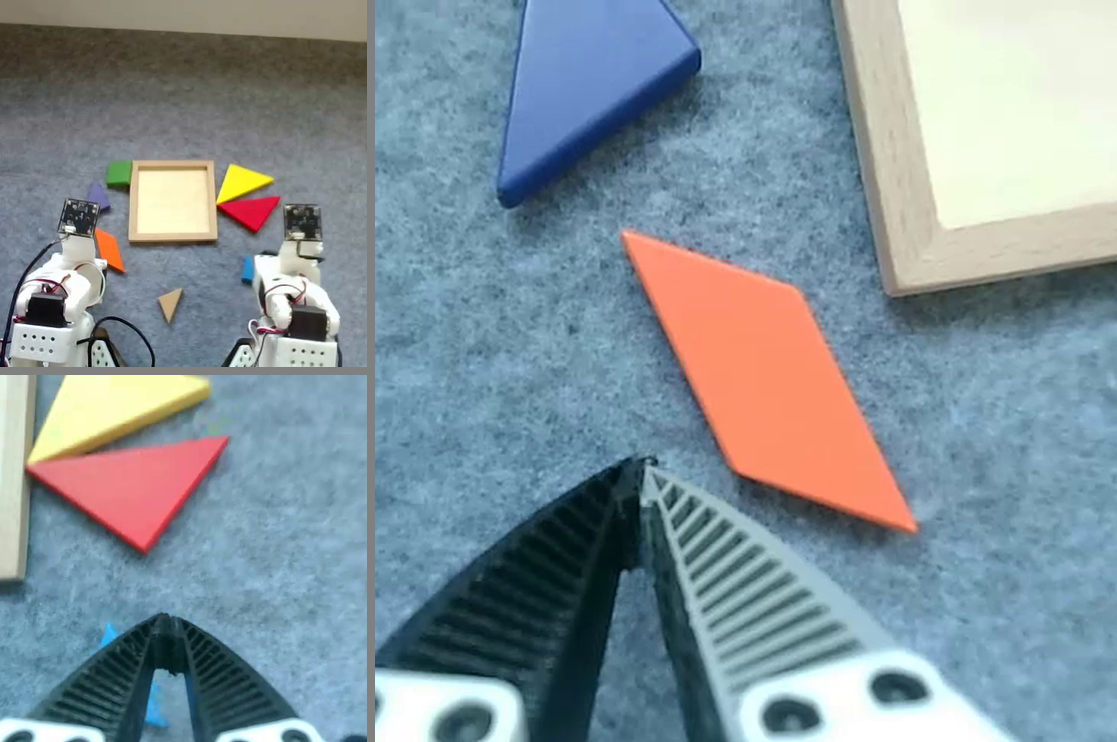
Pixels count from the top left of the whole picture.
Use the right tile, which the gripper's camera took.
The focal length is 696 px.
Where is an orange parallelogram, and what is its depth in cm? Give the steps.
Pixel: (768, 381)
Edges: (704, 414), (830, 351)
Span in the image = sqrt((830 - 704)^2 + (414 - 351)^2) = 141 px
Real span ≈ 2.5 cm
Distance from the camera = focal length * real span / span in the image = 696 * 2.5 / 141 = 12.3 cm
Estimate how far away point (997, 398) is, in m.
0.130
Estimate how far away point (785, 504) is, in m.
0.131
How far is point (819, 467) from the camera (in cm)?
12.1
